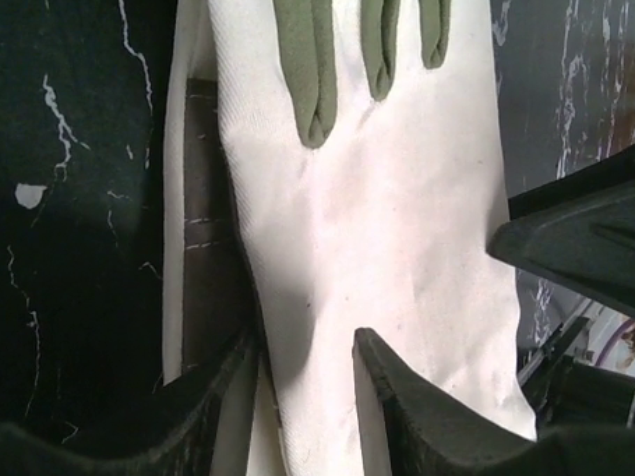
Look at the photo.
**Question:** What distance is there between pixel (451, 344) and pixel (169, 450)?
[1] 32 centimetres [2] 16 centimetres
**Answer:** [2] 16 centimetres

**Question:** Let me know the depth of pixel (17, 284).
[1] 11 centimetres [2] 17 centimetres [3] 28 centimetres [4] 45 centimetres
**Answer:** [1] 11 centimetres

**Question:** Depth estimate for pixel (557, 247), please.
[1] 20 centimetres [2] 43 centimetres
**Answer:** [1] 20 centimetres

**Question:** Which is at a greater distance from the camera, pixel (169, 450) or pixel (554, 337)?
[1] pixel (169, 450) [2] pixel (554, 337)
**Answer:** [2] pixel (554, 337)

